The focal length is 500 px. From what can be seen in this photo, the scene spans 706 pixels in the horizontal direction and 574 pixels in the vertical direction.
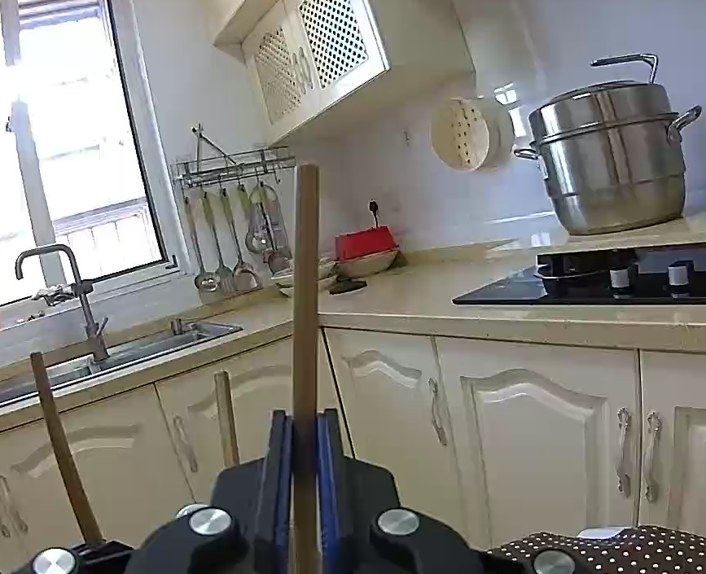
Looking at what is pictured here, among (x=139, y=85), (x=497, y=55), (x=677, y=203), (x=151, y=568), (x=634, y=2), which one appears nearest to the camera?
(x=151, y=568)

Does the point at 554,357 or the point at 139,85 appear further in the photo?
the point at 139,85

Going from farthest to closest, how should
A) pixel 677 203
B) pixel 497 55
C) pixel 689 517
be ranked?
pixel 497 55 → pixel 677 203 → pixel 689 517

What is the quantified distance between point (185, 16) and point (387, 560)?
2.06 metres

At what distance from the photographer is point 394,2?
3.875 feet

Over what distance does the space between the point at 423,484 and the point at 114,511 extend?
0.72 meters

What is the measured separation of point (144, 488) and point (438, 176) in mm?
1232

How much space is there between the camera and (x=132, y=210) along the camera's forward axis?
1644mm

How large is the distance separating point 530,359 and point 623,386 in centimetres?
16.7

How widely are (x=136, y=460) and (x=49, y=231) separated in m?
0.88

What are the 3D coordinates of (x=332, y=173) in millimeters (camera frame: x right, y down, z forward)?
(-76, -450, 1952)

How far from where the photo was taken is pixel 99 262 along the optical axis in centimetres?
156.3

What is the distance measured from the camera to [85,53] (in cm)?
153.1

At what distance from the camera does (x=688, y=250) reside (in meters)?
0.65

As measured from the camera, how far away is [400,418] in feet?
3.59

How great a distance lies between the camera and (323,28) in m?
1.31

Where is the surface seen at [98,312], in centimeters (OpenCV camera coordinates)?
(-83.5, 8.0, 150.5)

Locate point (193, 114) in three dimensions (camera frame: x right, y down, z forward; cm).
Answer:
(-57.7, -64.2, 171.4)

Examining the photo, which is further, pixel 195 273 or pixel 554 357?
pixel 195 273

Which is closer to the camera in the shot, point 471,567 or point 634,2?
point 471,567

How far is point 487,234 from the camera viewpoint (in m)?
1.47

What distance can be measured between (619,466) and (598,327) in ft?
0.71

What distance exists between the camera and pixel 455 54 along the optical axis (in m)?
1.30
